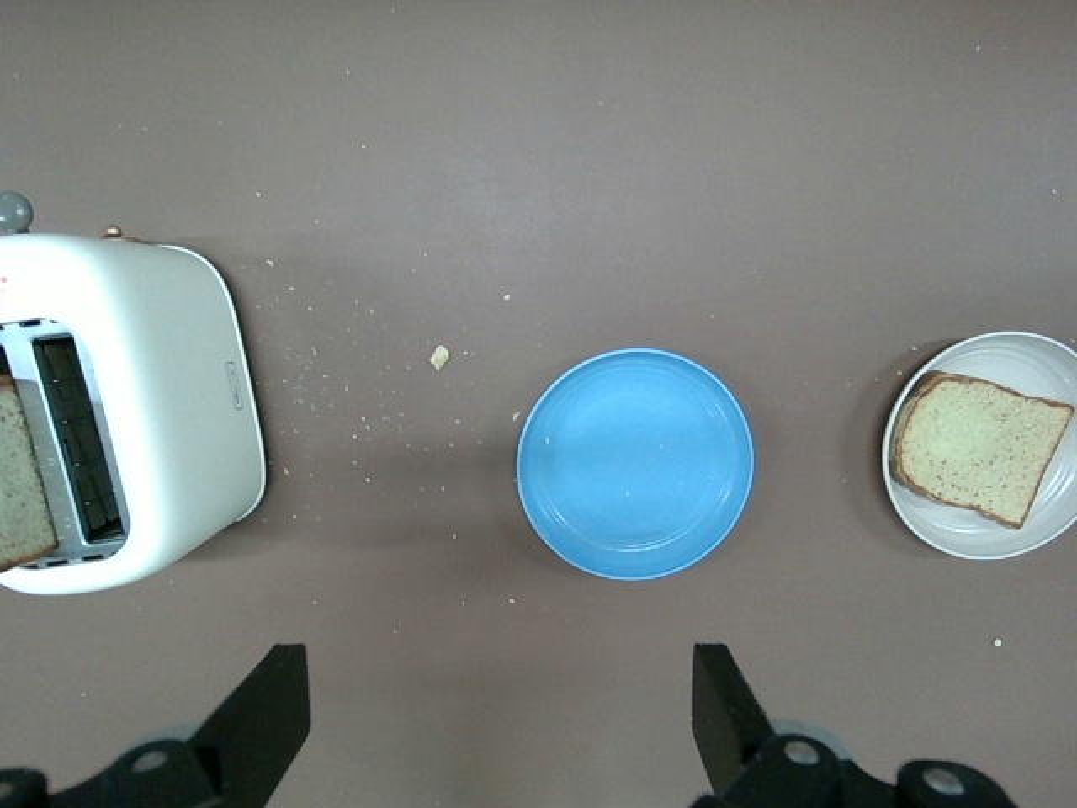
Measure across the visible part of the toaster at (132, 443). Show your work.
Physical size ≈ 22.3 cm
Edges: (132, 241), (132, 581)
Size in the image = 581 - 241 = 340 px
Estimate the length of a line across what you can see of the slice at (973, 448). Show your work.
Physical size ≈ 10.6 cm
Edges: (954, 503), (996, 384)
Size in the image = √((996 - 954)² + (503 - 384)²) = 126 px
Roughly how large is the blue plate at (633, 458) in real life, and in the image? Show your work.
Physical size ≈ 19.9 cm
Edges: (551, 547), (717, 381)
Size in the image = √((717 - 551)² + (547 - 381)²) = 235 px
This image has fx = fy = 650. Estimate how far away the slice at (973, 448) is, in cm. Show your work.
Depth = focal length × physical size / size in the image = 650 × 10.6 / 126 = 54.7 cm
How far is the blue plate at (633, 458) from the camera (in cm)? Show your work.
Depth = focal length × physical size / size in the image = 650 × 19.9 / 235 = 55.0 cm
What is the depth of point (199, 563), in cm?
57.3
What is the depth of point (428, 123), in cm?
51.8
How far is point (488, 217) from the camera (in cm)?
53.2
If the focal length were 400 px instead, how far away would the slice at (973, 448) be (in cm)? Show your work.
Depth = focal length × physical size / size in the image = 400 × 10.6 / 126 = 33.7 cm
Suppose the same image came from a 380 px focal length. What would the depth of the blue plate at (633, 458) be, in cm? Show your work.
Depth = focal length × physical size / size in the image = 380 × 19.9 / 235 = 32.2 cm
